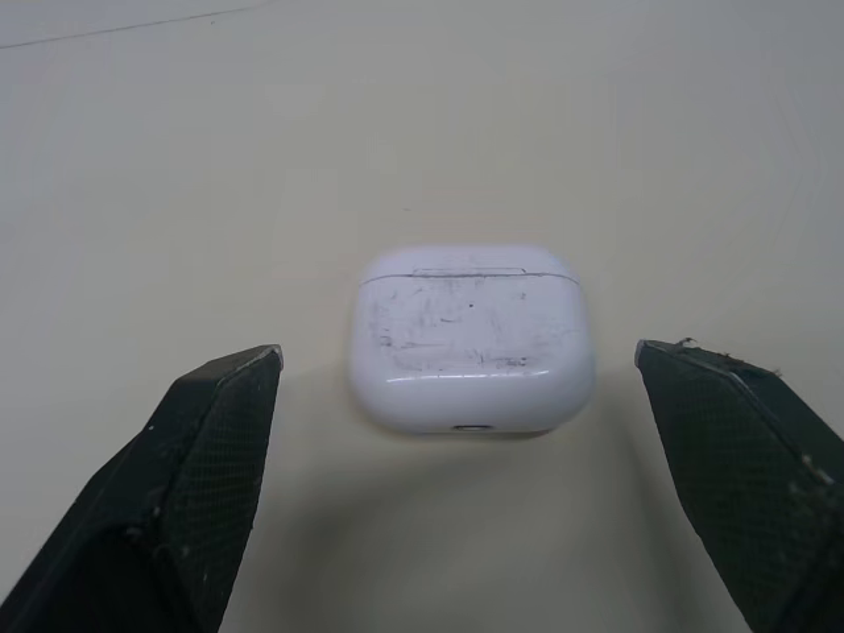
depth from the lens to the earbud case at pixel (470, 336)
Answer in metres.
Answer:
0.099 m
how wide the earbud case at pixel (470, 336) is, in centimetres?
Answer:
4.8 cm
